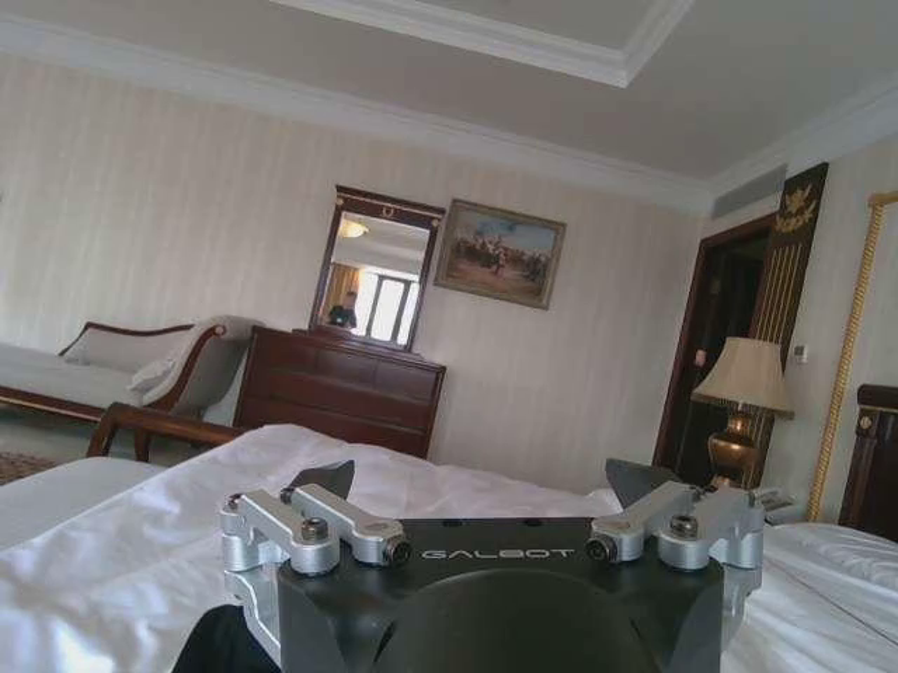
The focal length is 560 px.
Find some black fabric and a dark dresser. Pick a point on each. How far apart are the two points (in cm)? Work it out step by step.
Black fabric: at (222, 645), depth ≈ 49.8 cm
Dark dresser: at (359, 393), depth ≈ 320.8 cm
Gap across the image ≈ 31.8 cm
Depth gap = 320.8 - 49.8 = 271.0 cm
Total distance = √(gap across the image² + depth gap²) = √(31.8² + 271.0²) = 272.9 cm
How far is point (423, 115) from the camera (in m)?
3.658
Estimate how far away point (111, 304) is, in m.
3.568
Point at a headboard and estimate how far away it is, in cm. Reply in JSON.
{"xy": [872, 490], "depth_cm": 193.4}
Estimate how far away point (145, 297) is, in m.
3.581
